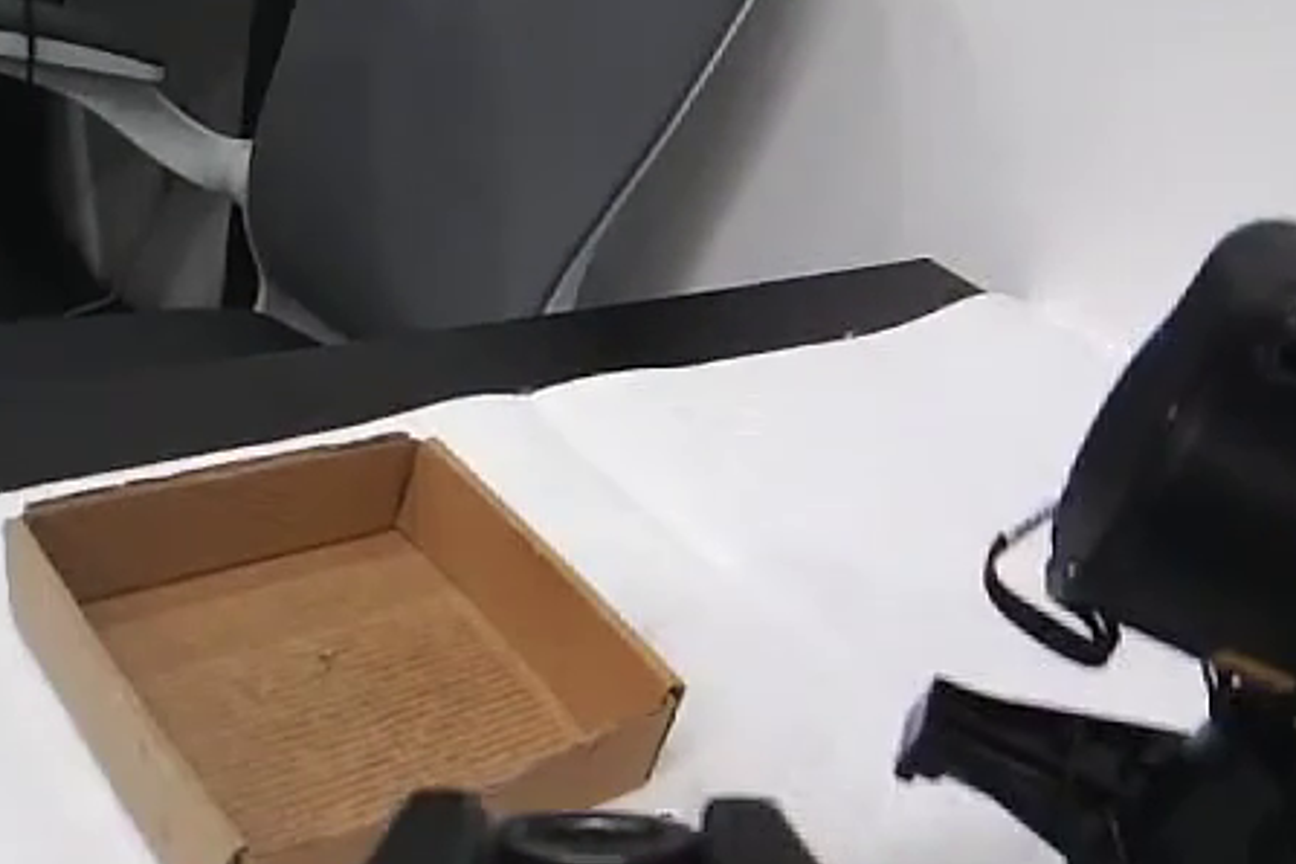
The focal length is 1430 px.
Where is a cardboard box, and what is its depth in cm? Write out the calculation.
Pixel: (294, 642)
Endpoints: (95, 748), (554, 553)
Span in the image = √((554 - 95)² + (748 - 553)²) = 499 px
Actual span ≈ 15.3 cm
Depth = focal length × actual span / span in the image = 1430 × 15.3 / 499 = 43.8 cm
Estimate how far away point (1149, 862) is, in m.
0.300
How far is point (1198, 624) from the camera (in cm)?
23.5
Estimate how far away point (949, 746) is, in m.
0.327
